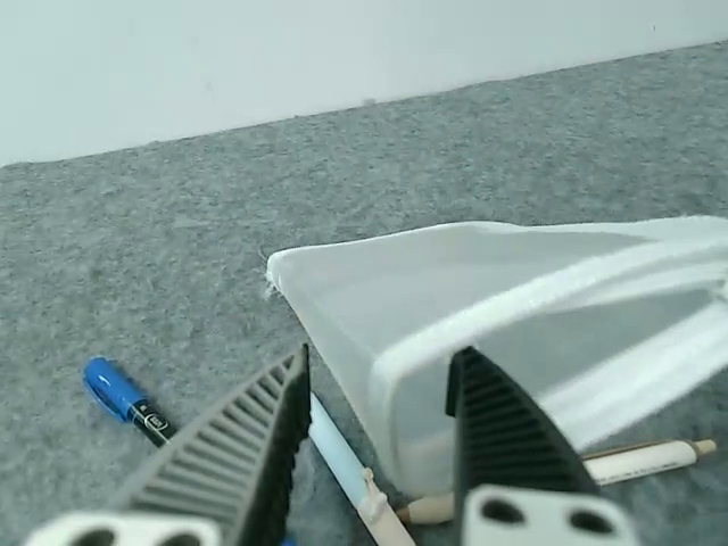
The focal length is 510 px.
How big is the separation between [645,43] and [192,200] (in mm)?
433

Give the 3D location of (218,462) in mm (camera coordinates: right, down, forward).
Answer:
(-24, 31, 87)

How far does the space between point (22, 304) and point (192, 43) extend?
0.687 ft

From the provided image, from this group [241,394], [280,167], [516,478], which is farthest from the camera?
[280,167]

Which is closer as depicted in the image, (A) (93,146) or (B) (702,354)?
(B) (702,354)

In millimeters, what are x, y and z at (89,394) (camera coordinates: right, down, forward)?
(-126, 54, 237)

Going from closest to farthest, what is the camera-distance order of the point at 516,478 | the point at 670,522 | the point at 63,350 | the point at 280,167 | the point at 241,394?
1. the point at 516,478
2. the point at 241,394
3. the point at 670,522
4. the point at 63,350
5. the point at 280,167

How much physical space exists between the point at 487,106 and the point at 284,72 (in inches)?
6.17

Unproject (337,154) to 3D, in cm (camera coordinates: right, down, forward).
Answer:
(-1.7, -8.4, 35.3)

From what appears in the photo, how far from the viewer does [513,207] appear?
1.000ft

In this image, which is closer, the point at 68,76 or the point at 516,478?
the point at 516,478

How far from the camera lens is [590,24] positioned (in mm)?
457

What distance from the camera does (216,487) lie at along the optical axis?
82 millimetres

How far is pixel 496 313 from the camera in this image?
0.405 feet

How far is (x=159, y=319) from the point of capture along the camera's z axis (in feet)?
0.866

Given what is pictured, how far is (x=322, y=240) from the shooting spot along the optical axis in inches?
11.57

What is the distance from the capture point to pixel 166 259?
11.51 inches

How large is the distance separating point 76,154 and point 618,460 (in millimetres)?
386

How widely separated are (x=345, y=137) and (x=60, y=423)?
0.247 meters

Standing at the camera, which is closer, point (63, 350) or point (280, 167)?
point (63, 350)

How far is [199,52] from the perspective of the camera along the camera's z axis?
36.9 centimetres

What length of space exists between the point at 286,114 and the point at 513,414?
0.360 m

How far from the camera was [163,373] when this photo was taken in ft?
0.794
